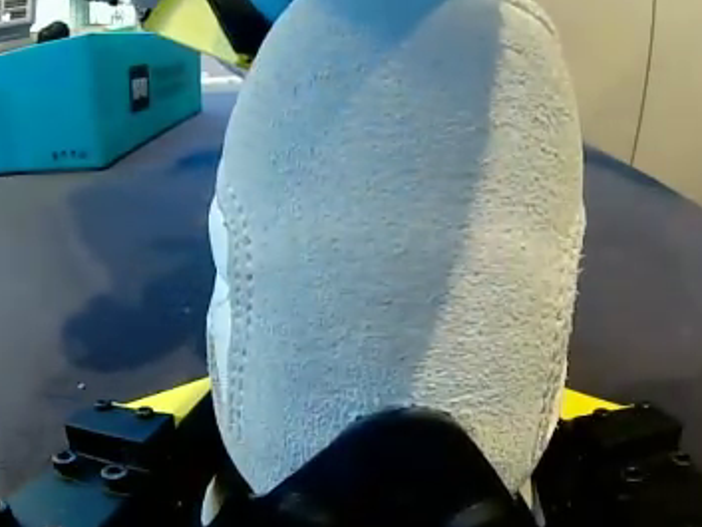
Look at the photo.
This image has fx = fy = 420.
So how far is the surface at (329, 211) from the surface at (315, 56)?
roughly 2.5 cm
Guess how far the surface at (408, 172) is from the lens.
roughly 6.0 cm
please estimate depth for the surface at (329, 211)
roughly 6.2 cm
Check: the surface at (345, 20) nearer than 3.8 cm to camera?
no
